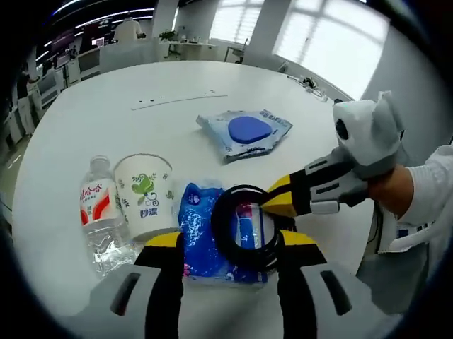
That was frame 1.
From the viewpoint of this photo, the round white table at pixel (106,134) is 22.2 centimeters away.
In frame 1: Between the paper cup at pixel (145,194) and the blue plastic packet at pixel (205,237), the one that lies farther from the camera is the blue plastic packet.
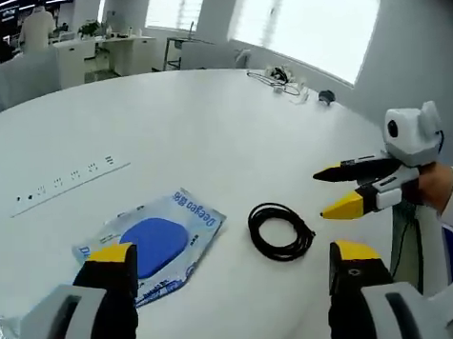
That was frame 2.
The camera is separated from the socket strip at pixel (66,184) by 29.4 centimeters.
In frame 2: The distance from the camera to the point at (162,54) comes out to 303.0 centimeters.
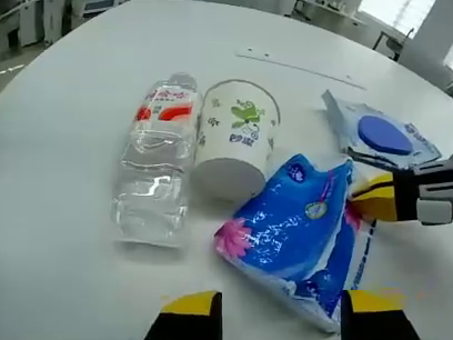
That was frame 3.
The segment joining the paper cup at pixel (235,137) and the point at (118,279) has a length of 12.6 centimeters.
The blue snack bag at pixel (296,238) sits 15.4 centimeters from the camera.
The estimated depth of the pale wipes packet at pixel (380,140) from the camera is 27.5 centimeters.
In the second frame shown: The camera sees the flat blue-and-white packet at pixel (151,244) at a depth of 25.5 centimeters.
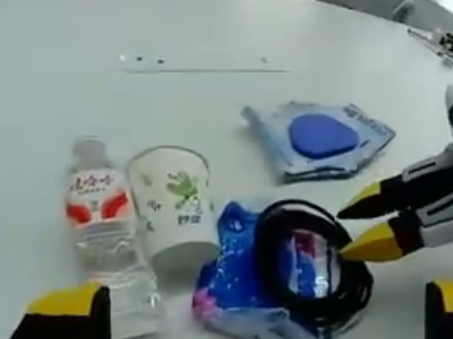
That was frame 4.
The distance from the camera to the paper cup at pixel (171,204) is 23.3 centimeters.
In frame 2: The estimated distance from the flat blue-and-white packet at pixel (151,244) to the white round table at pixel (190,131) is 34.4 centimeters.
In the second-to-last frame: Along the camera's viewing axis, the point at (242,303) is 13.6 centimeters out.
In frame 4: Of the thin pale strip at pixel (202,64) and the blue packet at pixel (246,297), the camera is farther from the thin pale strip.
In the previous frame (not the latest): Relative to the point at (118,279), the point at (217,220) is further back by 4.1 centimeters.
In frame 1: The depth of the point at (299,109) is 55.6 centimeters.
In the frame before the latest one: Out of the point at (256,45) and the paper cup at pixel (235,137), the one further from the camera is the point at (256,45).
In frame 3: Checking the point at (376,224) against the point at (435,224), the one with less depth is the point at (435,224).
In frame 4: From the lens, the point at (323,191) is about 36.6 centimeters away.
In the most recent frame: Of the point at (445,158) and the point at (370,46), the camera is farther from the point at (370,46).
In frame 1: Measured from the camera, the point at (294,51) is 178.0 centimeters away.
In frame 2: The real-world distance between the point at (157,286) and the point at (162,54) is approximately 371.4 centimeters.
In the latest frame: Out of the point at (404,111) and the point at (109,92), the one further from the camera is the point at (404,111).
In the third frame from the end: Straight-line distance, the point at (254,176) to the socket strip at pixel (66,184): 39.7 centimeters.
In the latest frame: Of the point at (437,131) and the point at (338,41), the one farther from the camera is the point at (338,41).
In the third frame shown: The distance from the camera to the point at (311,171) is 20.1 centimeters.
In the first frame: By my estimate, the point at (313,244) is 8.1 centimeters from the camera.
